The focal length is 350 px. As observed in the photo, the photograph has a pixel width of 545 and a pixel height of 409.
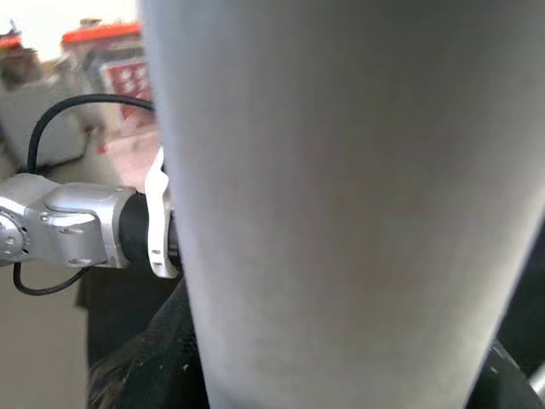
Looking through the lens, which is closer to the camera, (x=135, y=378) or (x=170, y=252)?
(x=135, y=378)

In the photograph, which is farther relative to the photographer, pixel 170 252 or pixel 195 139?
pixel 170 252

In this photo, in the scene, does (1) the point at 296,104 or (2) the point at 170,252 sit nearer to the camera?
(1) the point at 296,104

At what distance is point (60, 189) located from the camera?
241 millimetres

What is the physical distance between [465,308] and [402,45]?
1.63 inches

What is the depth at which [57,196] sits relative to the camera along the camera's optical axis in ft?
0.763

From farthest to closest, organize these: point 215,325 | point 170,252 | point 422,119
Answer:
point 170,252, point 215,325, point 422,119

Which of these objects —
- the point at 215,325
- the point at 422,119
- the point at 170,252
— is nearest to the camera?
the point at 422,119

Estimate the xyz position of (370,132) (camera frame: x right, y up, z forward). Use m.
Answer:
(0.012, 0.009, 0.042)

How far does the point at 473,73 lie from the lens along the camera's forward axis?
1.58 inches

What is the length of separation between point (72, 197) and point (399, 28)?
24.8 cm

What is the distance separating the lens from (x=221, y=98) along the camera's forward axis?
45mm

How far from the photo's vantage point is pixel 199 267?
60 millimetres

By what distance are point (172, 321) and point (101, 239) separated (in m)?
0.190

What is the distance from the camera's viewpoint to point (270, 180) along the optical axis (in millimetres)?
46

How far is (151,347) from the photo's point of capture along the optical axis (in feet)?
0.219

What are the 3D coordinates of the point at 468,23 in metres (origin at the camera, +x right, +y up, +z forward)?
(0.022, 0.020, 0.038)

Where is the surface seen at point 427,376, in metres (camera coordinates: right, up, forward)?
(0.026, -0.030, 0.060)

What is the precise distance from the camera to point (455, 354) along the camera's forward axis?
5.9 cm

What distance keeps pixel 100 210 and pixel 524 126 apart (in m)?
0.236

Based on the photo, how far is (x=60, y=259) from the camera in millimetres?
231
